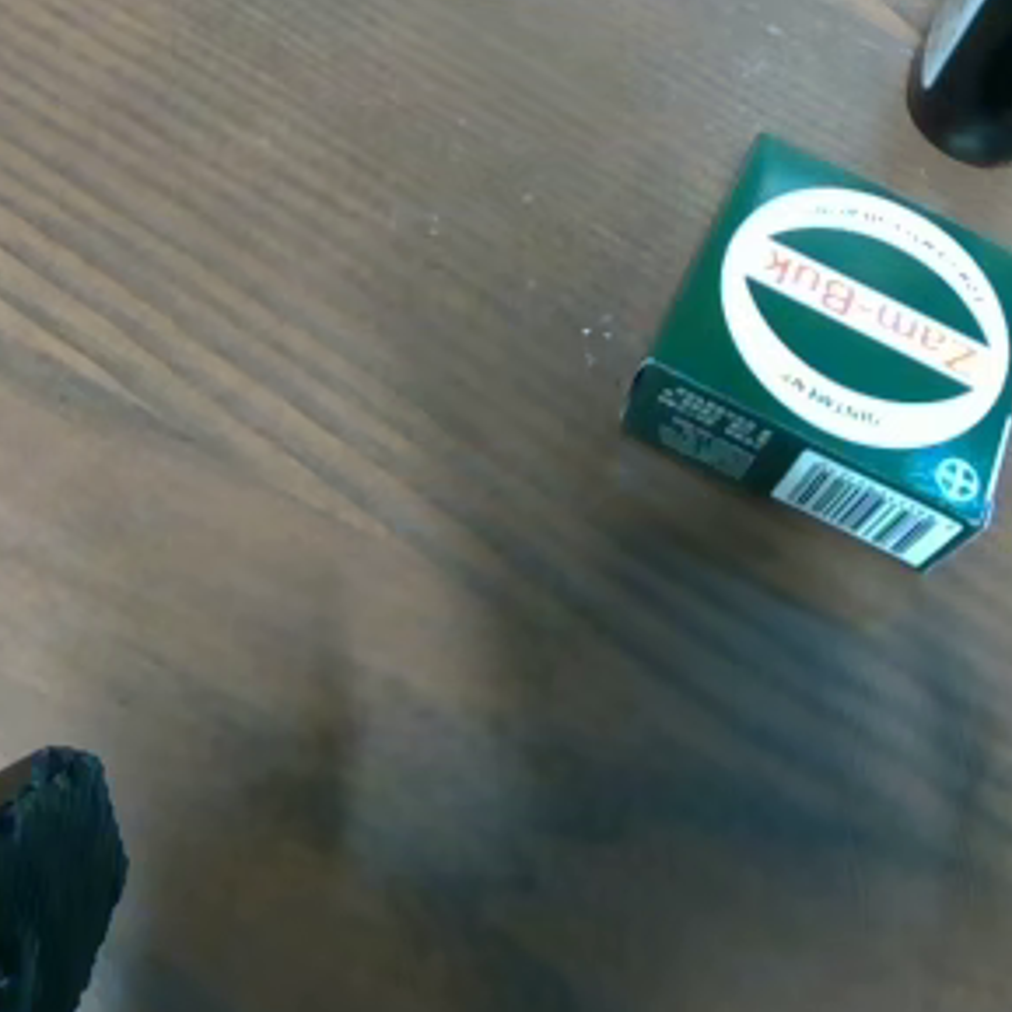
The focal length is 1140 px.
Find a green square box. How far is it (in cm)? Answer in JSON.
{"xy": [835, 369], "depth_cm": 20.0}
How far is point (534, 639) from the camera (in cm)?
19.1
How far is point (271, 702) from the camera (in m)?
0.177
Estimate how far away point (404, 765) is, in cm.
17.7
